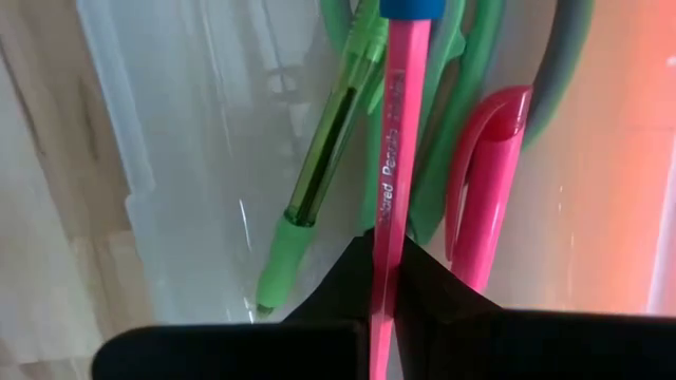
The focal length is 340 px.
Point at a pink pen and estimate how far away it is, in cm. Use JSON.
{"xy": [489, 144], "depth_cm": 9.4}
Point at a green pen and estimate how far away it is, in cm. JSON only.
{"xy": [357, 80], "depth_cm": 8.9}
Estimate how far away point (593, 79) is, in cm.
9.7
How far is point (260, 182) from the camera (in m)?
0.111
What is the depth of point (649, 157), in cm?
9.8
